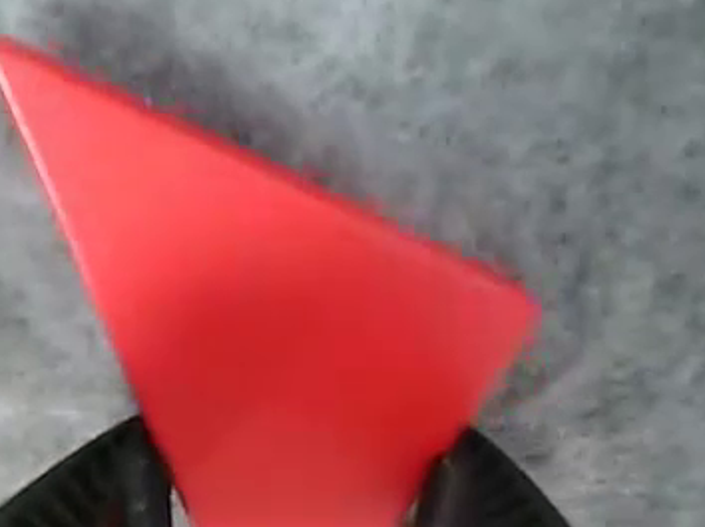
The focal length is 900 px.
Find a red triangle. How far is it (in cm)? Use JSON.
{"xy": [257, 325], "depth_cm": 10.6}
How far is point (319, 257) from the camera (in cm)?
10.2
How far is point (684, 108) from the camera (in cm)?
10.5
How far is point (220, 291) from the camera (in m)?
0.104
